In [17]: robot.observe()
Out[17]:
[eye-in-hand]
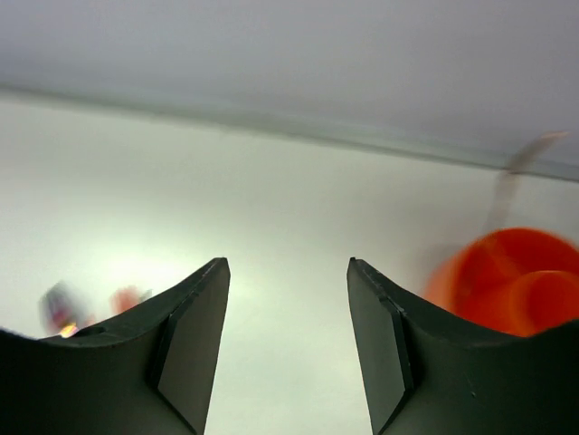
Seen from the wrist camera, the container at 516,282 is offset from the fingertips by 18.9 cm to the right.
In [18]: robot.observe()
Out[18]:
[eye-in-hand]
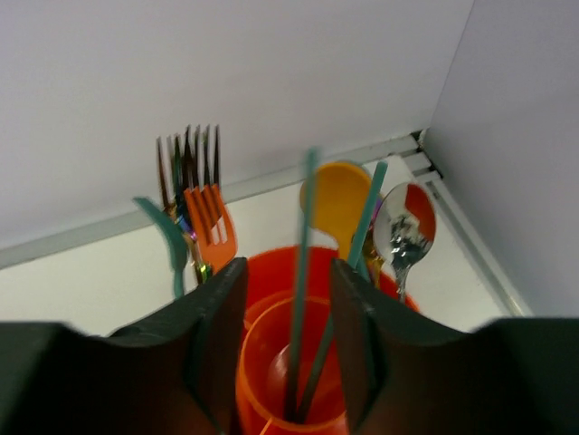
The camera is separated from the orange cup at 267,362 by 19.5 cm.
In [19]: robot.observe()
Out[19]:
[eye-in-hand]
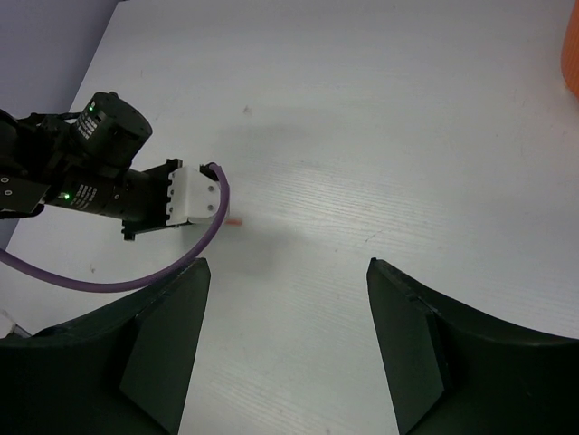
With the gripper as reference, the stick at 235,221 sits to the left.
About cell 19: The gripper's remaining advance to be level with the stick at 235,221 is 22.3 cm.
